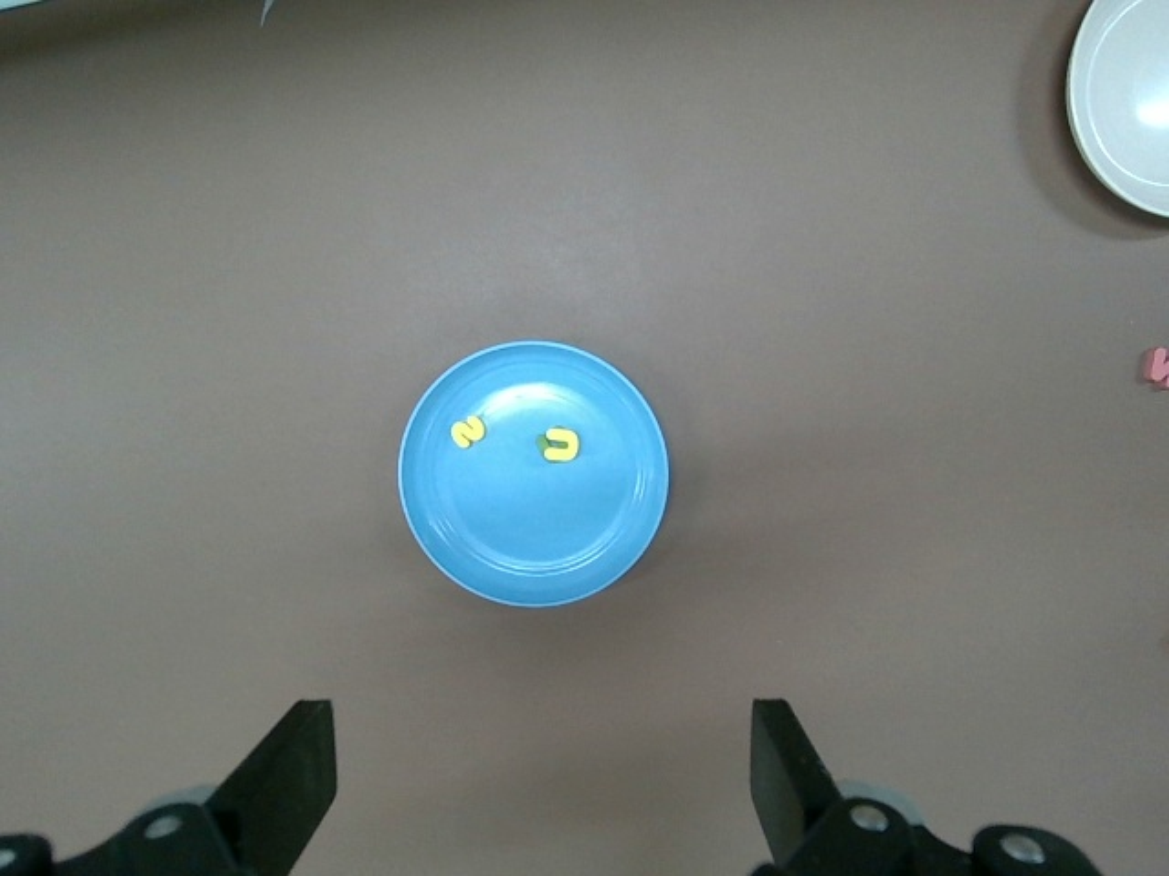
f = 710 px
Question: Ignore everything else; how wide is the blue plate? Roughly is fine. Tell me briefly.
Answer: 20cm, roughly.

Question: What's the depth of the blue plate in this frame? Roughly is fine. Tell me briefly.
Answer: 54cm.

